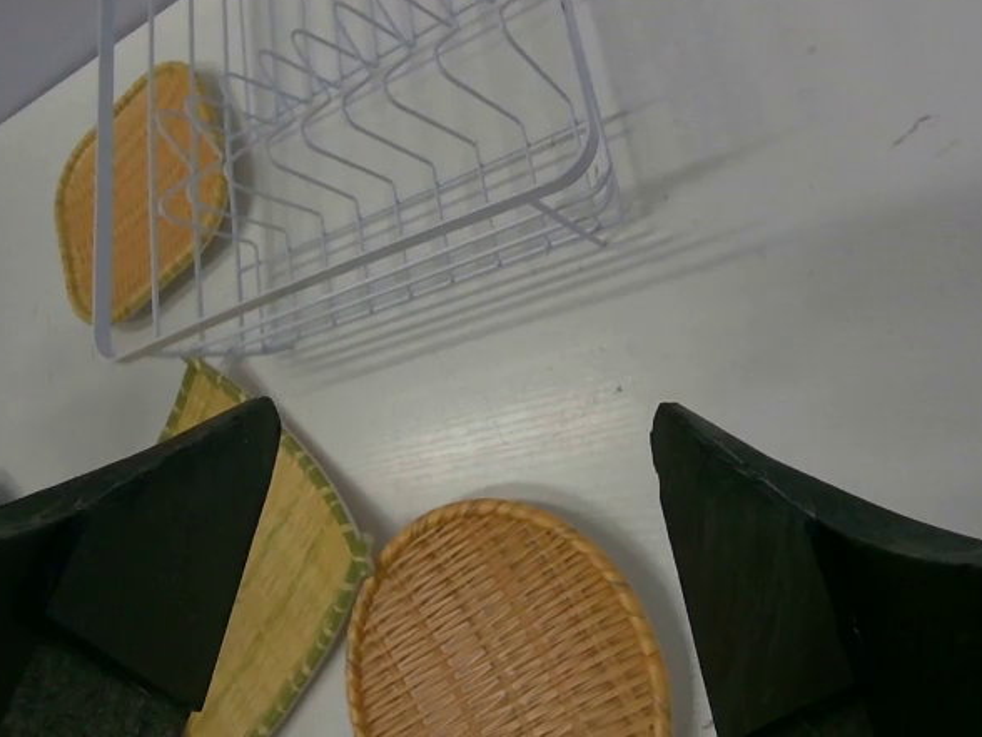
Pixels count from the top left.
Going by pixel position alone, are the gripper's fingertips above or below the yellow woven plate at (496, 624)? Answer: The gripper's fingertips appear above the yellow woven plate at (496, 624) in the camera image.
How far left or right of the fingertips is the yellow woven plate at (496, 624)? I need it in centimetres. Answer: Roughly 1.0cm to the right for the yellow woven plate at (496, 624).
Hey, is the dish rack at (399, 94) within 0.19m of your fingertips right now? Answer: no
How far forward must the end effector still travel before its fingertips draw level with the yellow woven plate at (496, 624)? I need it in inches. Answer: 0.7in or so.
